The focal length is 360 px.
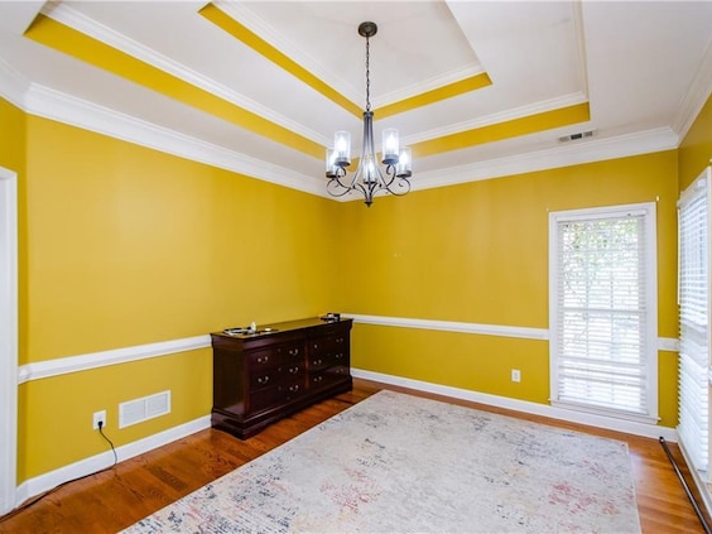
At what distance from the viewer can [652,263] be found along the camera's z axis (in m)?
3.22

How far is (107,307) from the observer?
2773 millimetres

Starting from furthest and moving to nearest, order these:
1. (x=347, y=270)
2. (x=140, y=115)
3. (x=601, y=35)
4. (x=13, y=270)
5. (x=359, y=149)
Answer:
(x=347, y=270), (x=359, y=149), (x=140, y=115), (x=13, y=270), (x=601, y=35)

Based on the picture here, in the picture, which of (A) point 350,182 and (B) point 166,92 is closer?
(B) point 166,92

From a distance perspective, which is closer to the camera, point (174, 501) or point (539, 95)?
point (174, 501)

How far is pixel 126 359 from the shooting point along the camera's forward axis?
2866 millimetres

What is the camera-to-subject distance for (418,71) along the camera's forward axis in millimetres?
2809

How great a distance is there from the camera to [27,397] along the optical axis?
2378mm

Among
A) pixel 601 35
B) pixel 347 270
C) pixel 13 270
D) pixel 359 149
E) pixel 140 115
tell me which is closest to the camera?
pixel 601 35

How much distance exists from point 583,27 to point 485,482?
2.81 metres

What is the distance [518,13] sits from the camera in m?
1.98

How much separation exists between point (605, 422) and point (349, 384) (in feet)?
8.79

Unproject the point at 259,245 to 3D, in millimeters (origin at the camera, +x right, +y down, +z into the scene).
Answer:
(-1076, -238, 4035)

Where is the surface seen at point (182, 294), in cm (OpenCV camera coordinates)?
(-157, 25, 327)

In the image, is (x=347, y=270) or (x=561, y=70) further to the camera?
(x=347, y=270)

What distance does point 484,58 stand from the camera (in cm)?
241

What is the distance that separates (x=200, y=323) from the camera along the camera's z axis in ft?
11.2

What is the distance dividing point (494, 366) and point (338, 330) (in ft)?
5.96

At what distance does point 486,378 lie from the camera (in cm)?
404

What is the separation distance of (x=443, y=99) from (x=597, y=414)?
324 cm

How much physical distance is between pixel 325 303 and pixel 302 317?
47 cm

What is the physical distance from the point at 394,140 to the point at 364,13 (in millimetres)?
757

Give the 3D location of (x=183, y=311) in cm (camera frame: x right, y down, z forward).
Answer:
(-156, 40, 328)
